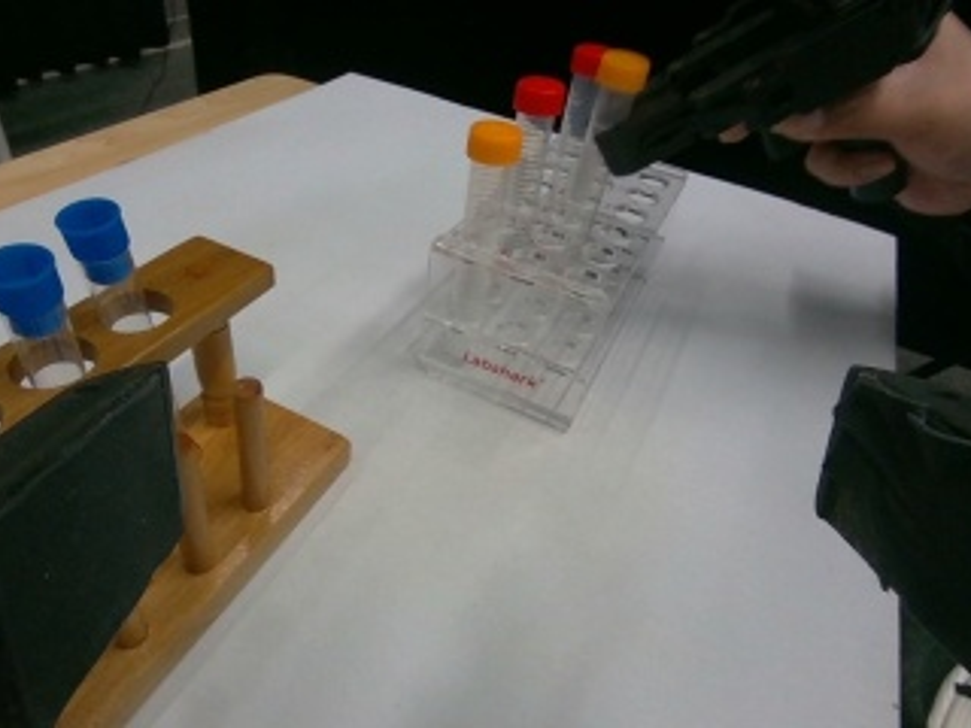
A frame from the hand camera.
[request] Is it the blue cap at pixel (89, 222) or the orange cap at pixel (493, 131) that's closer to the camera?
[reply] Between the orange cap at pixel (493, 131) and the blue cap at pixel (89, 222), the nearer to the camera turns out to be the blue cap.
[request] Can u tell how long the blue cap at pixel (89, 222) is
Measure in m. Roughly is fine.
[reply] The maximum extent of the blue cap at pixel (89, 222) is roughly 0.02 metres.
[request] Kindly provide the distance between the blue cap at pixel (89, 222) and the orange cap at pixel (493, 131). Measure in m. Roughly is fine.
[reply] The blue cap at pixel (89, 222) and the orange cap at pixel (493, 131) are 0.15 metres apart.
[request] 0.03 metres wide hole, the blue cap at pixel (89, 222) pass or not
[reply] Yes.
